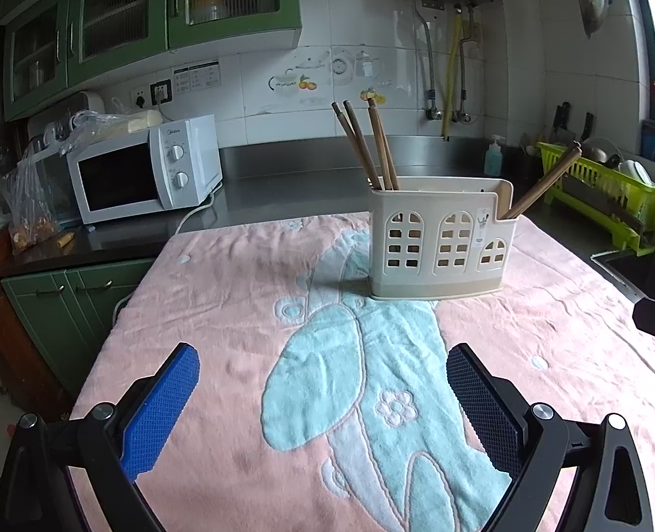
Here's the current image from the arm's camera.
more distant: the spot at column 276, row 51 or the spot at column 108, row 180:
spot at column 276, row 51
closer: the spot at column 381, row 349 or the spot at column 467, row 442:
spot at column 467, row 442
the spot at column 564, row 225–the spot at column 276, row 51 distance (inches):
42
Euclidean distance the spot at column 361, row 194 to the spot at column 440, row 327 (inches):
22
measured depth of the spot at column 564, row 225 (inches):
24
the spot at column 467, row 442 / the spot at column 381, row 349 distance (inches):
5
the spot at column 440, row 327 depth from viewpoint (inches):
13
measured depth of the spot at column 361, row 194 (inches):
32
